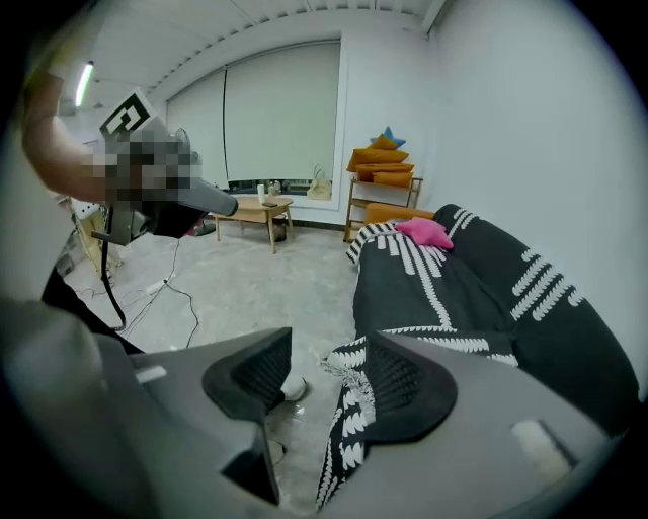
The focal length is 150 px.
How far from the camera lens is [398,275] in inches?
23.77

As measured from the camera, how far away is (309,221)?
1.981 m

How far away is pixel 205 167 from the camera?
199.6 centimetres

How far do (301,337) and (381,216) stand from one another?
97.5 cm

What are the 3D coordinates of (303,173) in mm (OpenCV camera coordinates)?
(-313, -1014, 1793)

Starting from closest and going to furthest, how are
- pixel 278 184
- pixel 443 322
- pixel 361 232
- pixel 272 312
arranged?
pixel 443 322
pixel 272 312
pixel 361 232
pixel 278 184

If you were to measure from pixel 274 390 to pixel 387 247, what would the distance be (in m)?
0.824

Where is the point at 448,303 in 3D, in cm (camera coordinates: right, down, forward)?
(43.3, 17.9, 45.4)

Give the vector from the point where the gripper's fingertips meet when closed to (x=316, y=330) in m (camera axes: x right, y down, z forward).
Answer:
(-0.055, 0.361, 0.662)

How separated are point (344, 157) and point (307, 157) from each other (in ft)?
1.593

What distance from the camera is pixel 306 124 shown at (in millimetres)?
1479

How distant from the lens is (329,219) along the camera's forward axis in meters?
1.912

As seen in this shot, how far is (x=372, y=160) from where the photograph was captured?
1227 millimetres

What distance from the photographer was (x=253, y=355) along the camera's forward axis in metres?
0.058

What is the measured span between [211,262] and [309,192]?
1369 mm

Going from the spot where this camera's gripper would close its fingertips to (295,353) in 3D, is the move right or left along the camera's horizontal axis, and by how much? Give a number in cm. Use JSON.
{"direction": "left", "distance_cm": 15.0}

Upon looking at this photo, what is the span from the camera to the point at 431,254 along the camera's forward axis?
750 millimetres

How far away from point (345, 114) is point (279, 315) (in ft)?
6.359

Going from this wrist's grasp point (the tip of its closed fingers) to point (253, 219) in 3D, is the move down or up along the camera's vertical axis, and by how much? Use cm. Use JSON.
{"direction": "up", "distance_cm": 36.3}

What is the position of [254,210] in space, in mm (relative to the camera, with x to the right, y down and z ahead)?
(-637, -379, 1228)

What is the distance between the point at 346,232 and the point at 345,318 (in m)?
1.018

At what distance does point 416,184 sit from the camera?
134.2 cm

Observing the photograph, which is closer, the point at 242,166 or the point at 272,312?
the point at 272,312

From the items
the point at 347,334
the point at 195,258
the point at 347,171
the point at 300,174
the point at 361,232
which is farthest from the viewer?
the point at 300,174

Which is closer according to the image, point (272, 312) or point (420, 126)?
point (272, 312)

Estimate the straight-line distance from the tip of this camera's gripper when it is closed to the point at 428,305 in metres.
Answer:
0.502
